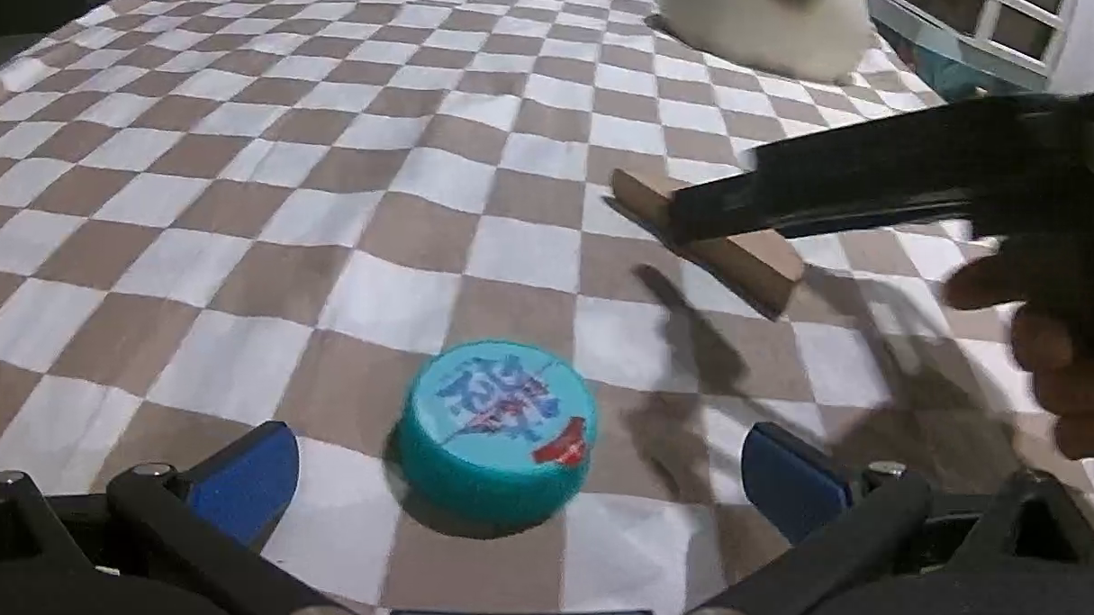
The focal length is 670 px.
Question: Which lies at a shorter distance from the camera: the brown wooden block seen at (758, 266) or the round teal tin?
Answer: round teal tin

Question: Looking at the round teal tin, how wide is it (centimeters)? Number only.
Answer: 4.5

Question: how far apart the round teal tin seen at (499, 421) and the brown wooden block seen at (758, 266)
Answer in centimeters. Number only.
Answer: 12.1

